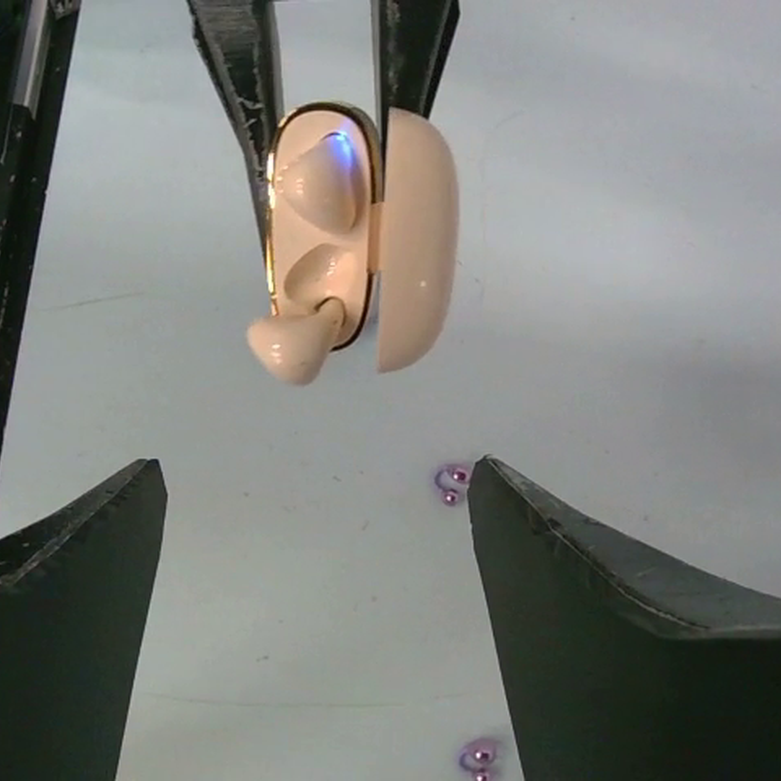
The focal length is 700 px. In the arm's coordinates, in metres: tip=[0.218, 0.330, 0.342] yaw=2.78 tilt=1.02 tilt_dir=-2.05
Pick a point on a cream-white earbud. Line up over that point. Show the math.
Cream-white earbud: pixel (292, 340)
Going straight down, the gripper lands at: (224, 480)
Gap right in the image ≈ -0.007 m (measured in the arm's xy plane; from this camera angle, the point appears right of the landing spot)
Gap up in the image ≈ 0.027 m
Image right, in the arm's axes = (cos(yaw), sin(yaw)) = (cos(2.78), sin(2.78)) = (-0.935, 0.354)
Image up, in the arm's axes = (-sin(yaw), cos(yaw)) = (-0.354, -0.935)
Move = gap right · image right + gap up · image up = -0.007 · (-0.935, 0.354) + 0.027 · (-0.354, -0.935) = (-0.003, -0.028) m
New position = tip + move = (0.218, 0.330) + (-0.003, -0.028) = (0.215, 0.302) m
Length of the move = √((-0.003)² + (-0.028)²) = 0.028 m
Lined up already (within 0.02 m)? 0.028 ≥ 0.02, so no
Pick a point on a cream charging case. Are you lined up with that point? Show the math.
Cream charging case: pixel (358, 199)
Going straight down, the gripper lands at: (224, 480)
Gap right in the image ≈ 0.005 m
Gap up in the image ≈ 0.055 m
Image right, in the arm's axes = (cos(yaw), sin(yaw)) = (cos(2.78), sin(2.78)) = (-0.935, 0.354)
Image up, in the arm's axes = (-sin(yaw), cos(yaw)) = (-0.354, -0.935)
Move = gap right · image right + gap up · image up = 0.005 · (-0.935, 0.354) + 0.055 · (-0.354, -0.935) = (-0.024, -0.050) m
New position = tip + move = (0.218, 0.330) + (-0.024, -0.050) = (0.194, 0.280) m
Length of the move = √((-0.024)² + (-0.050)²) = 0.055 m
Lined up (within 0.02 m)? 0.055 ≥ 0.02, so no
